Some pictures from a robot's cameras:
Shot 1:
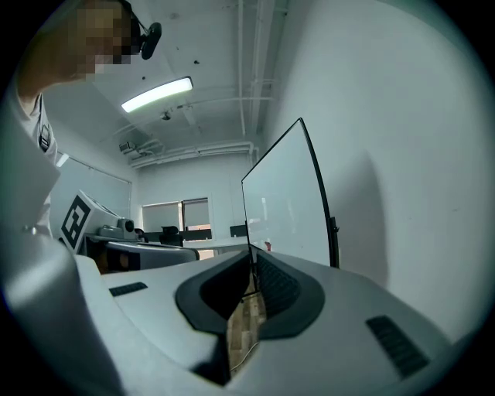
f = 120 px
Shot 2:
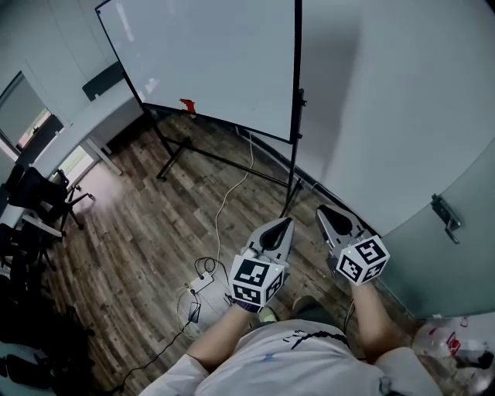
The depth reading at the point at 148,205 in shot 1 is 2.59 m.
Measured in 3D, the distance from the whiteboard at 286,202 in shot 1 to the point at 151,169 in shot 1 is 3.76 m.
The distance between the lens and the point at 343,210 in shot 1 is 0.74 m.
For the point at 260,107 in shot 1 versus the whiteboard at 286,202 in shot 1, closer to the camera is the whiteboard at 286,202 in shot 1.
